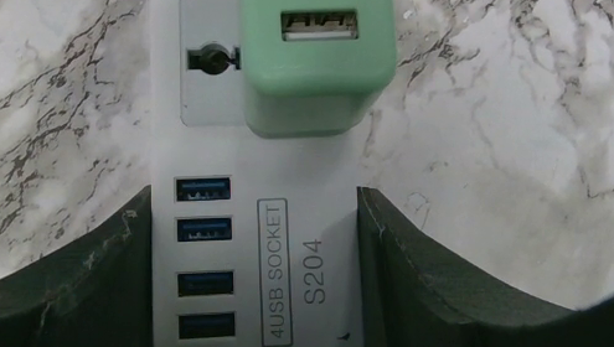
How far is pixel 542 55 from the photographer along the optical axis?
7.25 inches

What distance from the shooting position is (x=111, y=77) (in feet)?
0.523

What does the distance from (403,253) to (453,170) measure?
8.2 cm

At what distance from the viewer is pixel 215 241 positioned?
125 millimetres

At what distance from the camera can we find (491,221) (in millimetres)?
172

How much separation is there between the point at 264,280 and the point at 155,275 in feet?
0.081

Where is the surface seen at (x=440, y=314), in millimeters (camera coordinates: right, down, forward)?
(17, 18, 71)

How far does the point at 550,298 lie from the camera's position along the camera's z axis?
17.2cm

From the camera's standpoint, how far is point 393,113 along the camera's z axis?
172 millimetres

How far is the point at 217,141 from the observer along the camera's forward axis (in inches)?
4.97

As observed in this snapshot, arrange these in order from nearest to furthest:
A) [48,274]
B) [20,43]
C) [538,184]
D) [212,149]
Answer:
[48,274] → [212,149] → [20,43] → [538,184]

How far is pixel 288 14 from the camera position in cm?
8.8

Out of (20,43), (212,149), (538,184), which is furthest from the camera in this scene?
(538,184)

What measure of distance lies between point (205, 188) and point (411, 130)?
7.6 centimetres

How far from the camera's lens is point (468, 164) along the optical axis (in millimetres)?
174

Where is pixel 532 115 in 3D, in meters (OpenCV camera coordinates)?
(0.075, -0.019, 0.180)

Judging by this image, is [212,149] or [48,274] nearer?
[48,274]

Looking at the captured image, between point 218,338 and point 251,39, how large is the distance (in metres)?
0.070

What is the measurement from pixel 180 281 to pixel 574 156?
0.441 ft

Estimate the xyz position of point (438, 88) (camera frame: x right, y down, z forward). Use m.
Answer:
(0.043, -0.028, 0.176)

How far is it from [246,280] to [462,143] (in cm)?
8.8

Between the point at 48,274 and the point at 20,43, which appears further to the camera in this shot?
the point at 20,43

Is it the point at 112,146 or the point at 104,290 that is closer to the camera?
the point at 104,290
